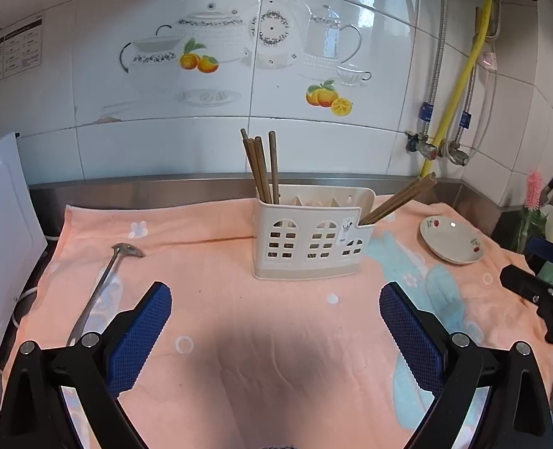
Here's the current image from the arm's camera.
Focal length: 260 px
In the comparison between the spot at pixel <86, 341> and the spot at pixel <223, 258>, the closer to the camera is the spot at pixel <86, 341>.
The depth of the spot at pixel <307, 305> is 15.1 inches.
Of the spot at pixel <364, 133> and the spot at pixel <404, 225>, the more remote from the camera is the spot at pixel <404, 225>.
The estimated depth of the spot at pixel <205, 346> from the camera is 11.9 inches.
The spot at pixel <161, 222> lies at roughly 17.8 inches from the camera.
